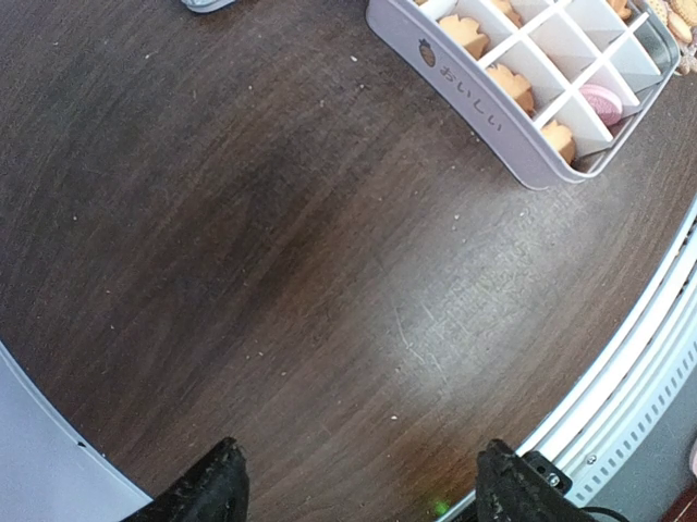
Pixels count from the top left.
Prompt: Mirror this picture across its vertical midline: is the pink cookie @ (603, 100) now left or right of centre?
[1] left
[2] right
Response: 1

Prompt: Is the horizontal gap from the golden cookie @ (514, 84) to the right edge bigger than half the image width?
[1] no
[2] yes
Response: 1

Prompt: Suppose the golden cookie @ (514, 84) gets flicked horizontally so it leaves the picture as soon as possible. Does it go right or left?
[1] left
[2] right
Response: 2

